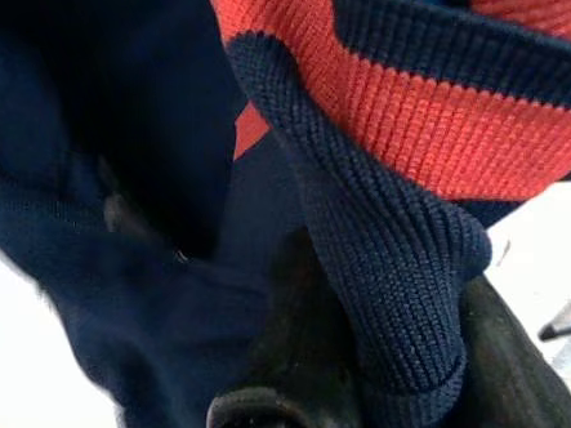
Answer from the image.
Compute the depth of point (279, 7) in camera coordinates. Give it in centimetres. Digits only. 6.0
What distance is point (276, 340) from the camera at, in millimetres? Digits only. 61
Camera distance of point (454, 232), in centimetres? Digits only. 5.5
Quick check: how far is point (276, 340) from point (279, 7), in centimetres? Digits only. 3.9
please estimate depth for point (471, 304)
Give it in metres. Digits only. 0.068
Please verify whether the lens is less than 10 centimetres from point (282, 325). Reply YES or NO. YES.
